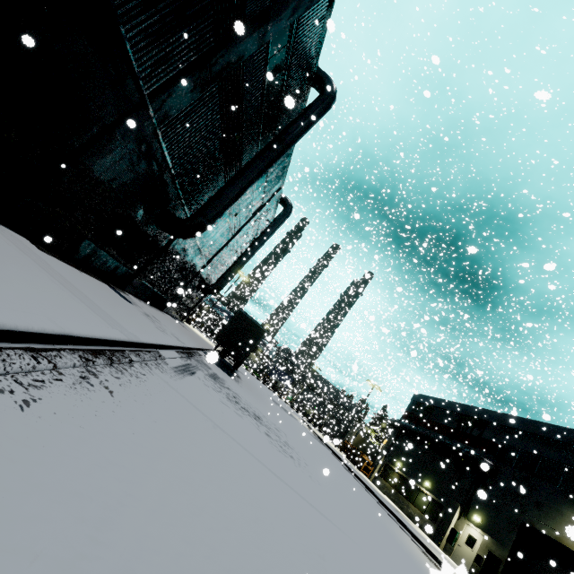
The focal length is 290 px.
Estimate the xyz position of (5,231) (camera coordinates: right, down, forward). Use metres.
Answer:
(-6.57, -1.29, 6.71)

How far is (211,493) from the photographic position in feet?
12.0

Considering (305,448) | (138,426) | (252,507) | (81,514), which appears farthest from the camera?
(305,448)

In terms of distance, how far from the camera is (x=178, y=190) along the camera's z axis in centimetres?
1239

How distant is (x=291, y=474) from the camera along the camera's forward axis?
785cm

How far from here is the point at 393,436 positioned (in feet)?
106

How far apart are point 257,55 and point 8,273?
37.2 ft

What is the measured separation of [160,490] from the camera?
2.95 m

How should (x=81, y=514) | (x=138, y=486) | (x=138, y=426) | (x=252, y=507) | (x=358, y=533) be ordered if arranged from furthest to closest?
(x=358, y=533)
(x=252, y=507)
(x=138, y=426)
(x=138, y=486)
(x=81, y=514)

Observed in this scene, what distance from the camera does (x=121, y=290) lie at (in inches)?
557

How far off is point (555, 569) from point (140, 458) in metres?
23.5

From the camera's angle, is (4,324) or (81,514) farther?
(4,324)

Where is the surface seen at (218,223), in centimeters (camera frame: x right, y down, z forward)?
(-473, -436, 1978)

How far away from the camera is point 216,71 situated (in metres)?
9.46

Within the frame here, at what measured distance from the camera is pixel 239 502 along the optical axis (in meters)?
4.03

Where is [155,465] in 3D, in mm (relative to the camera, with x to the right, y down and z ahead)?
(-1506, 2040, 3289)

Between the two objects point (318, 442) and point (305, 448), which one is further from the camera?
point (318, 442)

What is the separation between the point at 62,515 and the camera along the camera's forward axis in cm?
193

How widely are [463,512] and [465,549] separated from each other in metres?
2.12

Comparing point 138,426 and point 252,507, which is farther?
point 252,507

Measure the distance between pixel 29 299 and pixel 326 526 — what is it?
6.85 metres

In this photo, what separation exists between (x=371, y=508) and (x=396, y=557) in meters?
5.98

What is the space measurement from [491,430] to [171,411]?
89.0ft
